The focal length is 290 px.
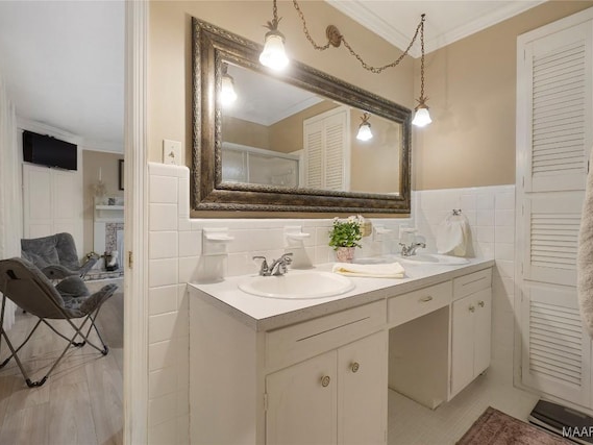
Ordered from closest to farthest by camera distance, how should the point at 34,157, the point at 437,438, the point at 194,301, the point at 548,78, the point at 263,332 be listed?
the point at 263,332 < the point at 194,301 < the point at 437,438 < the point at 548,78 < the point at 34,157

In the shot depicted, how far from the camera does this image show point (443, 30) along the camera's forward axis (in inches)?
84.2

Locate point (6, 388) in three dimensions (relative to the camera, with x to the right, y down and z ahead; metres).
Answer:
(-1.87, 1.07, 1.86)

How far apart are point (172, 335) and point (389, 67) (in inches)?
87.4

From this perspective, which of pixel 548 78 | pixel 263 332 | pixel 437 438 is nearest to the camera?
pixel 263 332

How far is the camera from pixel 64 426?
5.10 feet

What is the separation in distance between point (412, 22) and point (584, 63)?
104cm

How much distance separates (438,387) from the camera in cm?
164

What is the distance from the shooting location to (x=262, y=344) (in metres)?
0.85

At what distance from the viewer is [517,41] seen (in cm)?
188

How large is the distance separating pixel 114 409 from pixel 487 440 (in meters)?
2.04

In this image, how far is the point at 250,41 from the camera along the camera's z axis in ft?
4.69

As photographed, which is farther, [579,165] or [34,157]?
[34,157]

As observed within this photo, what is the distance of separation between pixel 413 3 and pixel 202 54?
1465mm

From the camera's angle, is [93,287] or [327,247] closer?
[327,247]

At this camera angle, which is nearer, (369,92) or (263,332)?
(263,332)

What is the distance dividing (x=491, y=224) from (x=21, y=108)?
17.9 ft

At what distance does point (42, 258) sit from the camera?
134 inches

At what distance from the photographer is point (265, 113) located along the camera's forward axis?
1.51 meters

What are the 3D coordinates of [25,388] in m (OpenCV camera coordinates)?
(-1.75, 1.07, 1.86)

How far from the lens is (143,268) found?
3.73ft

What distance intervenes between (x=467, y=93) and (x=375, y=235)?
4.05 ft

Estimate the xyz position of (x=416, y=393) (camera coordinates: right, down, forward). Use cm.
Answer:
(72, 103, 175)
